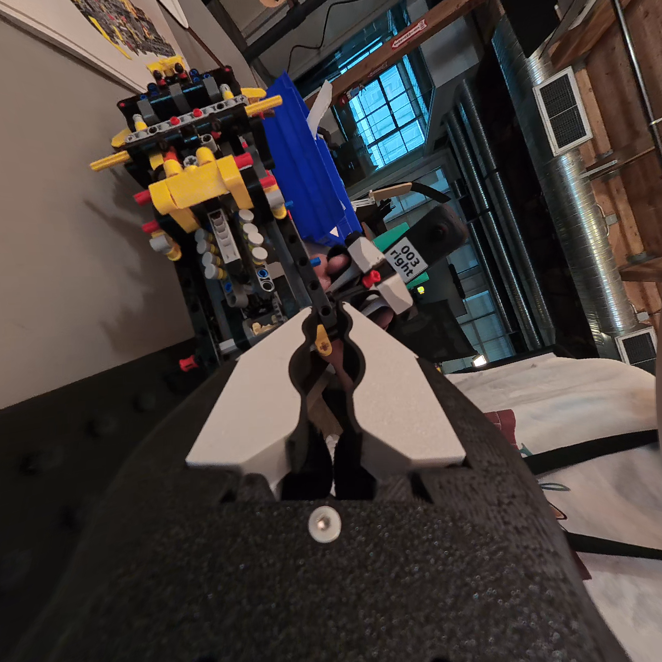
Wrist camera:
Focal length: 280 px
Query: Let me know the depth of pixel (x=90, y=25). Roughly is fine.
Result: 23cm
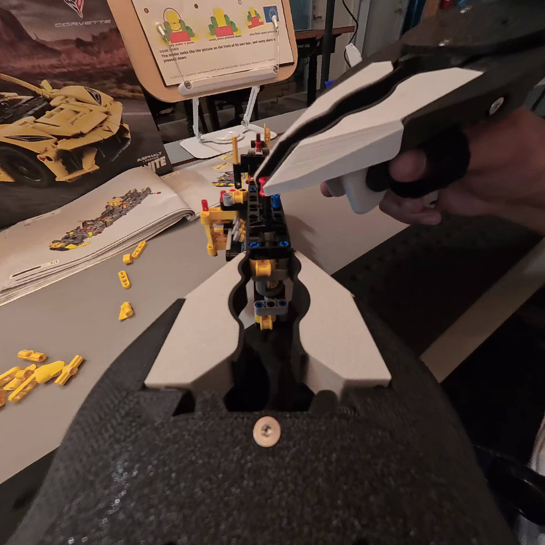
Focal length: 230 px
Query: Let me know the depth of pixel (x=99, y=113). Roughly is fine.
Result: 38cm
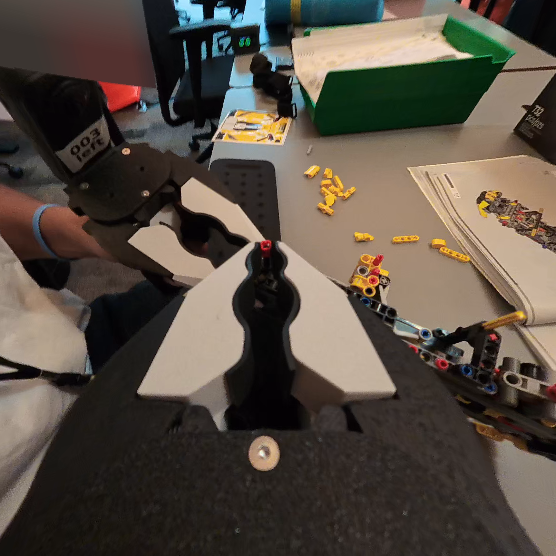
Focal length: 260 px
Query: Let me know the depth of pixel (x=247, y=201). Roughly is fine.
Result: 34cm
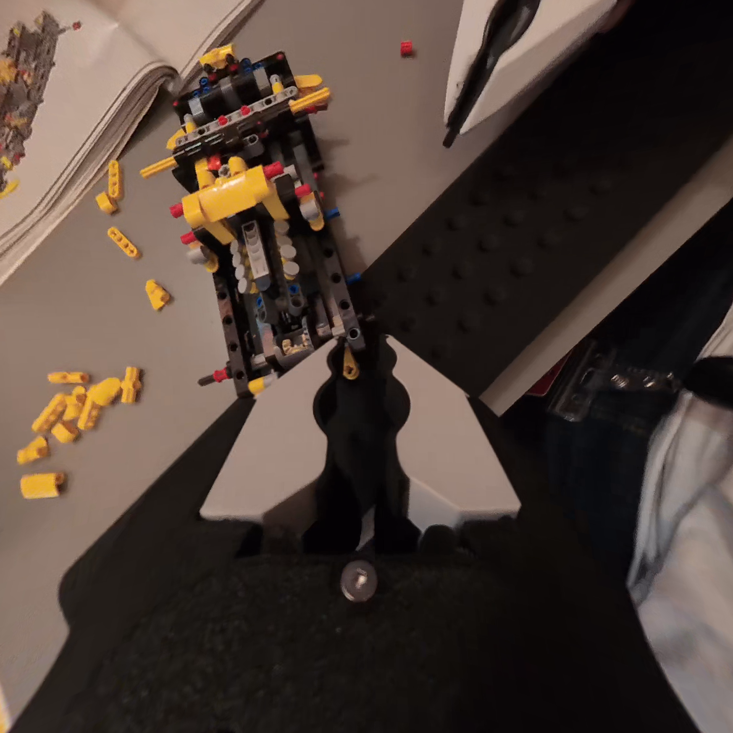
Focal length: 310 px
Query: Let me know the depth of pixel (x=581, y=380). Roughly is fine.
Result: 22cm
